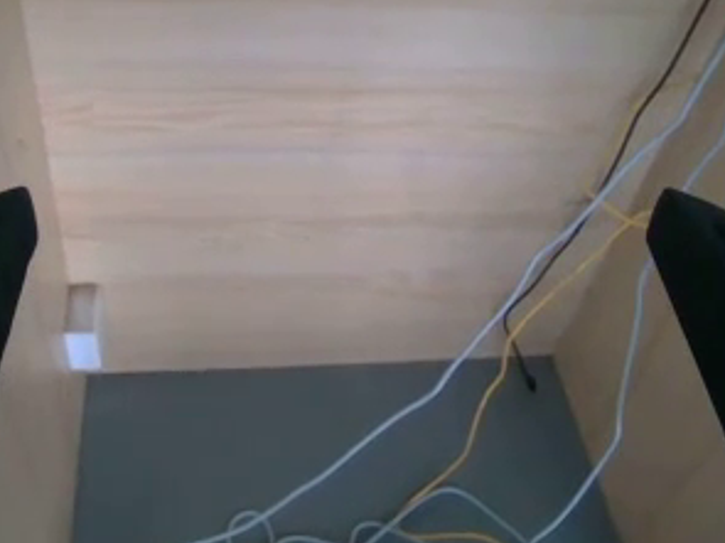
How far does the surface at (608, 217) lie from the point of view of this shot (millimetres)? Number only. 1127
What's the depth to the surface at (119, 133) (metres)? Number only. 0.890
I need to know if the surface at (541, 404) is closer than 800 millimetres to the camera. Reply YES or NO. NO
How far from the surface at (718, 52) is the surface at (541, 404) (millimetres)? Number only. 575
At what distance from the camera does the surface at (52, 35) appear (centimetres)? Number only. 78.9
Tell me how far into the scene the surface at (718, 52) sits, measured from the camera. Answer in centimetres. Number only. 93.5
